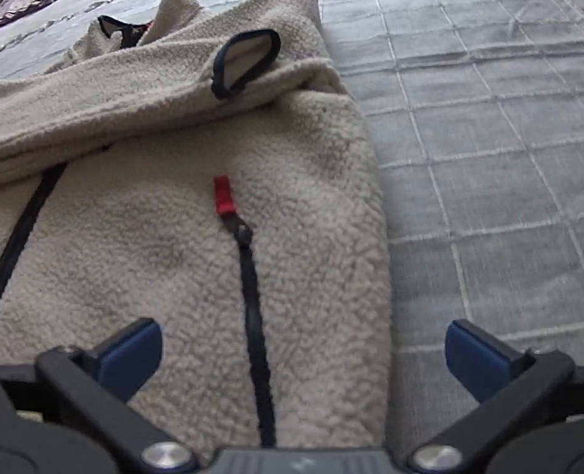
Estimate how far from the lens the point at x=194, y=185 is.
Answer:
29.8 cm
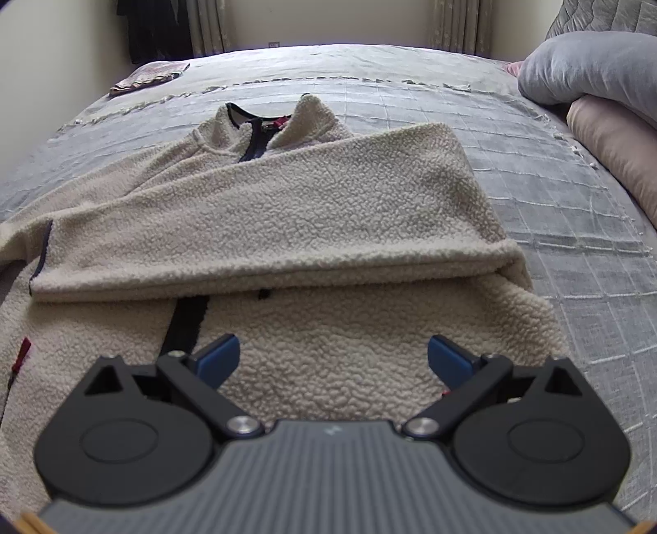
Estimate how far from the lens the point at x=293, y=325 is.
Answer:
19.1 cm
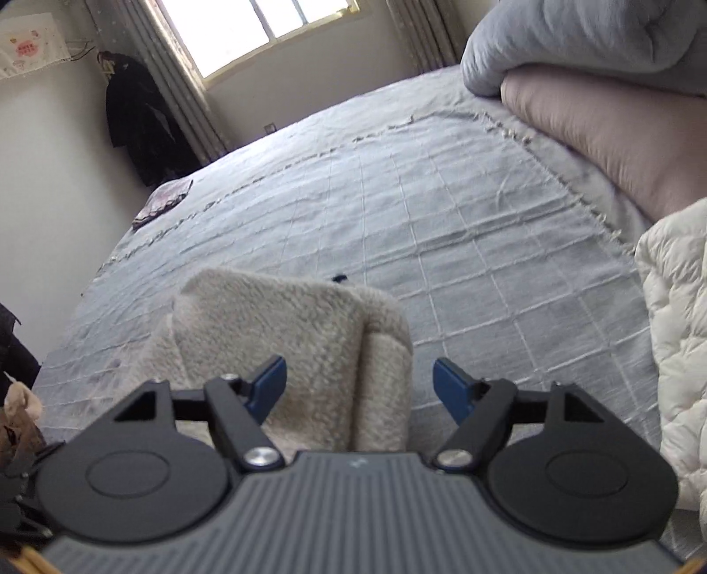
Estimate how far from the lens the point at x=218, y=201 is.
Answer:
91.5 cm
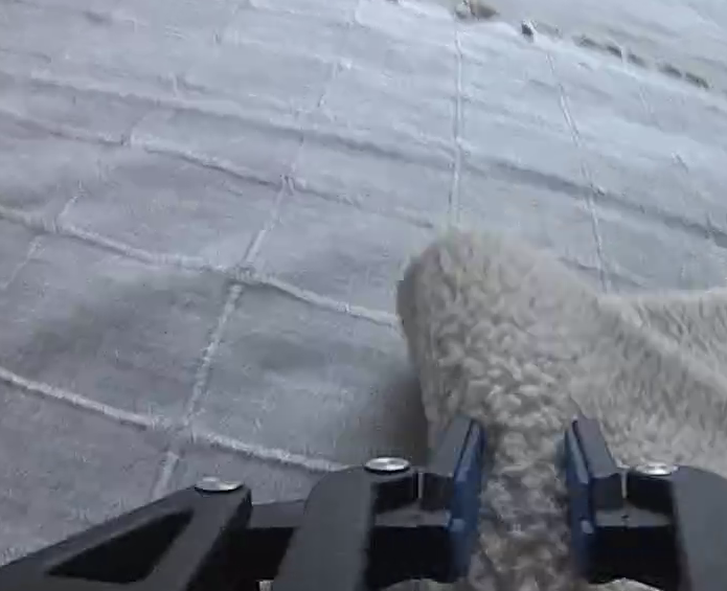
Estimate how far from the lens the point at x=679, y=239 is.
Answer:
35.9 cm
